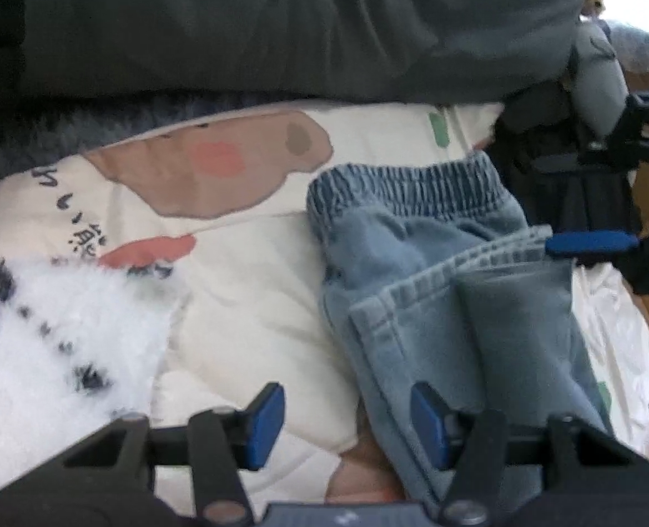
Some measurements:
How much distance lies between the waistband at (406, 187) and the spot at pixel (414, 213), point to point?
Roughly 0.019 m

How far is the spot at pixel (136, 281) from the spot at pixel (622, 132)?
Roughly 0.253 m

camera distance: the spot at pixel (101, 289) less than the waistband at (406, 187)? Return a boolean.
True

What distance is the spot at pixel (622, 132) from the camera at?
Roughly 0.146 m

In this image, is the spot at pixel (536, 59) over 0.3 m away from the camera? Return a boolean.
True

